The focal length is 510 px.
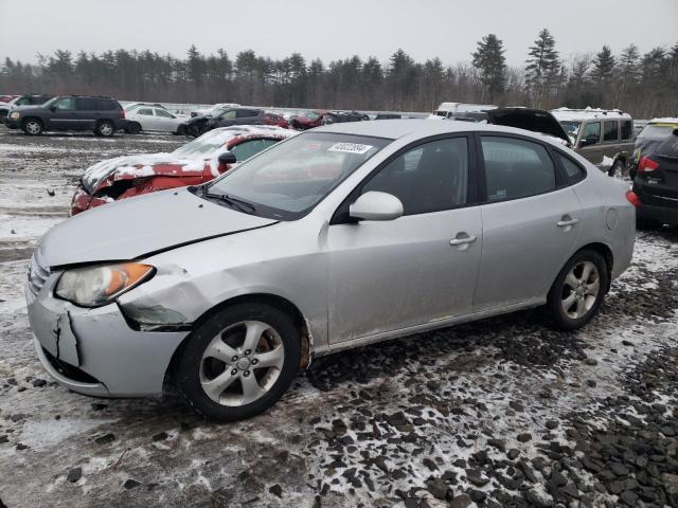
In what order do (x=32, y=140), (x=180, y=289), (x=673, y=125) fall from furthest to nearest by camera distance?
(x=32, y=140)
(x=673, y=125)
(x=180, y=289)

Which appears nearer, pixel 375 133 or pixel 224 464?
pixel 224 464

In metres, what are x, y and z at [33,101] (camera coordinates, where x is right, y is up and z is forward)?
(-14.09, 7.06, 23.56)

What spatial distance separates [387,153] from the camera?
10.5 feet

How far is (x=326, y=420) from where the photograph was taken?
2.88 m

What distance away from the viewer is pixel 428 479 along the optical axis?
2.46 metres

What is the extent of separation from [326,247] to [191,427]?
1.22 meters

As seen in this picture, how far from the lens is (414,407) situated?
3031mm

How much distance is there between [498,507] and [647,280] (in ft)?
14.5

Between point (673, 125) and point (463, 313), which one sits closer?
point (463, 313)

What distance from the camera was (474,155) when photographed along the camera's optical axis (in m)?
3.56

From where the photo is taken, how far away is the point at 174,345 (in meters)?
2.51

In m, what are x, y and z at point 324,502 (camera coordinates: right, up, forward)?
(-0.06, -1.11, 2.29)

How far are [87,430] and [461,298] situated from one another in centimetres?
237

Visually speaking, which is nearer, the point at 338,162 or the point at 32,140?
the point at 338,162

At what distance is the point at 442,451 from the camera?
2.66 m

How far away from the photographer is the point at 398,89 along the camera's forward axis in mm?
76250

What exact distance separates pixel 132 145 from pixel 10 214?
12.8 metres

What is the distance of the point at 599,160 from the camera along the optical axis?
40.4 ft

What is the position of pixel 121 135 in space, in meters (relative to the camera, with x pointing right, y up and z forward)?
(-10.41, 5.65, 24.44)

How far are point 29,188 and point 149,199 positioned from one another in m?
7.86

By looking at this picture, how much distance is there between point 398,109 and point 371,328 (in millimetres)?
74119

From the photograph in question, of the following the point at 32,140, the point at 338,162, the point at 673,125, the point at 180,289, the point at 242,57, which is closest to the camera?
the point at 180,289
